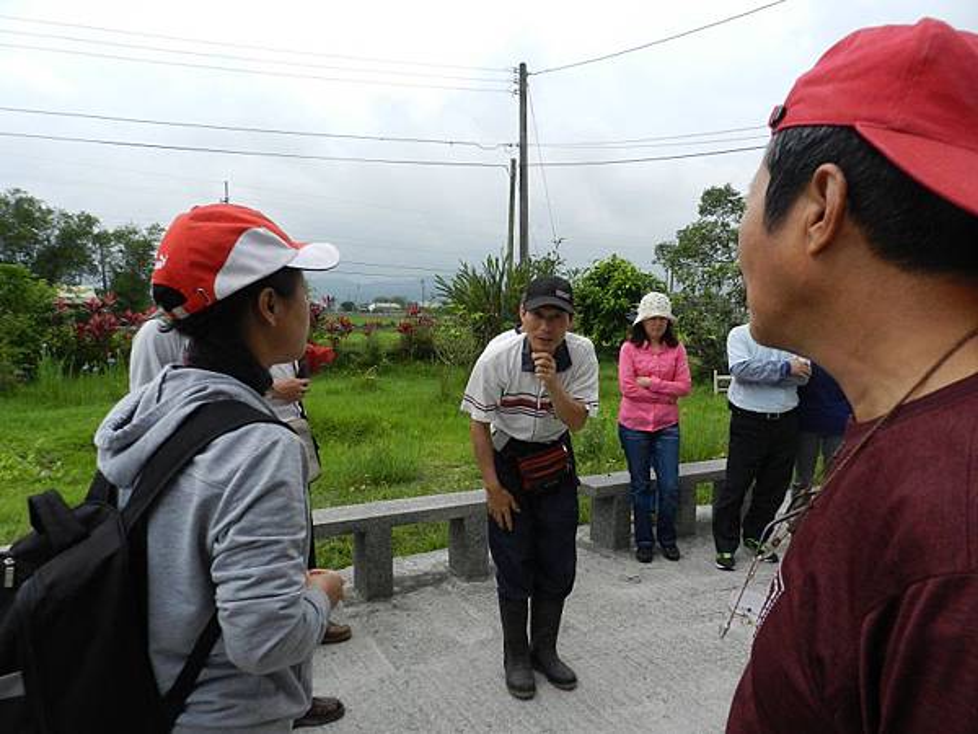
Input: the black trousers seen at (535, 540) broader than 0.15 m
Write 1 for yes and 0 for no.
Output: 1
Input: Let's figure out how wide the black rubber boot seen at (515, 649) is. (in m) A rough figure will do.
Output: 0.1
Input: Roughly how long would you say the woman wearing white hat seen at (651, 423) is (m)? A rough figure will do.
Output: 1.4
Input: How long is the man in black cap seen at (533, 472), as best you can tell (m)? A rough figure will do.
Output: 1.6
Input: longest dimension the black rubber boot seen at (515, 649)
(in m) A rough figure will do.
Output: 0.4
